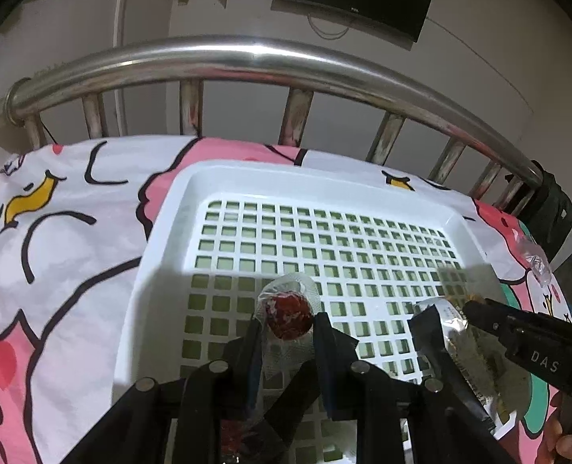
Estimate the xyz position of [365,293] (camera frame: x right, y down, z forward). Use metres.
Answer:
(0.059, 0.045, 0.173)

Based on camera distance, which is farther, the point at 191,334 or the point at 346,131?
the point at 346,131

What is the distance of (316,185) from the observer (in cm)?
22.6

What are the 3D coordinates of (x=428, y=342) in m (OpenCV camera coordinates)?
(0.101, 0.075, 0.140)

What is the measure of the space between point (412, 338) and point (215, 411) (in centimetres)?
15.3

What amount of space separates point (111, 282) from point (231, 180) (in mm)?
133

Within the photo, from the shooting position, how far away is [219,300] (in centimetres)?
14.8

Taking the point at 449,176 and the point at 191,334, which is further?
the point at 449,176

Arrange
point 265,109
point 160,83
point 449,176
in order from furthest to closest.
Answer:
point 265,109 → point 449,176 → point 160,83

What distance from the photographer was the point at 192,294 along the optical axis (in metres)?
0.147

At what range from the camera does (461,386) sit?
10.3 cm

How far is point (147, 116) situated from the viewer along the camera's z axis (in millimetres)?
975

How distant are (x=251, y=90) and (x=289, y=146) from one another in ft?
3.351

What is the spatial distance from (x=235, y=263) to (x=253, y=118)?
123.9cm

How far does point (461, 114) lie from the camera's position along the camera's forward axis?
28.2 cm

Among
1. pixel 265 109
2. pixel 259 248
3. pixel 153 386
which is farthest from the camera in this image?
pixel 265 109

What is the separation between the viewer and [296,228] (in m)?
0.206

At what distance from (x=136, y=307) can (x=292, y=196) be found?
0.535 ft

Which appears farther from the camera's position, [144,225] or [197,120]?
[197,120]

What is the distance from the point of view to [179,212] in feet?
0.553

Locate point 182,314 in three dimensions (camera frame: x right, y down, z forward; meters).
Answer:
(-0.064, 0.050, 0.135)

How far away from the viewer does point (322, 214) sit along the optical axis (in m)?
0.225

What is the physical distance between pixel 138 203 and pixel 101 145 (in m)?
0.130
